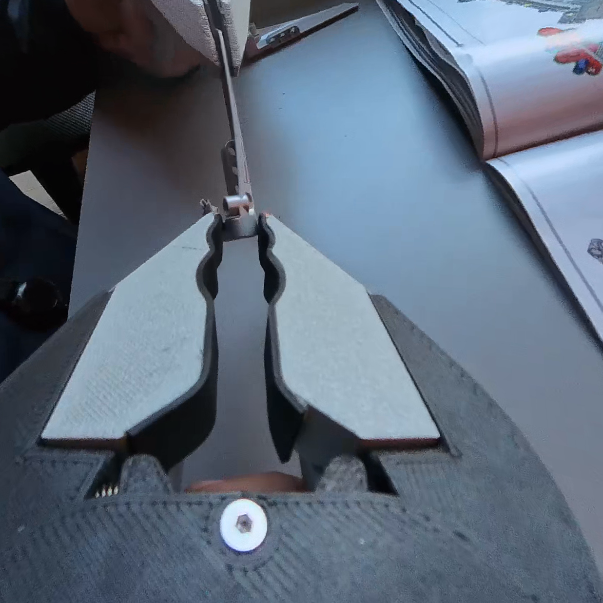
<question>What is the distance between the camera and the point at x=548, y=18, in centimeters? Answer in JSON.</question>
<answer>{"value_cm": 20.0}</answer>
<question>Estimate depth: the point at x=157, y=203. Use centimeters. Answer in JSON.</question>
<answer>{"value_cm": 21.7}</answer>
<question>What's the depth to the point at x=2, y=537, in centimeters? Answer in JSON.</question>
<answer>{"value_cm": 5.0}</answer>
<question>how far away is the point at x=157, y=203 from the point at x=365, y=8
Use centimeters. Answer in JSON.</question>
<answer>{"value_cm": 20.2}</answer>
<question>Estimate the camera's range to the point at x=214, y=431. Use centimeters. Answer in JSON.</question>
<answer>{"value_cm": 16.4}</answer>
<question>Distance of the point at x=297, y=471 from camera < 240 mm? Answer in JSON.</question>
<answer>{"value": true}</answer>
